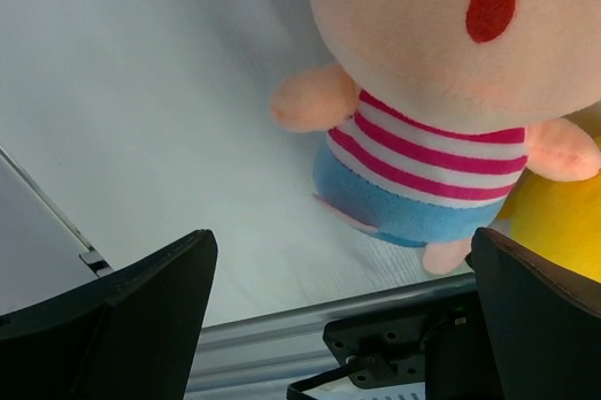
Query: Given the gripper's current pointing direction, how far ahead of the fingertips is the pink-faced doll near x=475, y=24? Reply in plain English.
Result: Along the tool axis, the pink-faced doll near x=475, y=24 sits beyond the tool tip by 2 cm.
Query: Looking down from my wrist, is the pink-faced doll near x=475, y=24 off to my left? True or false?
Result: false
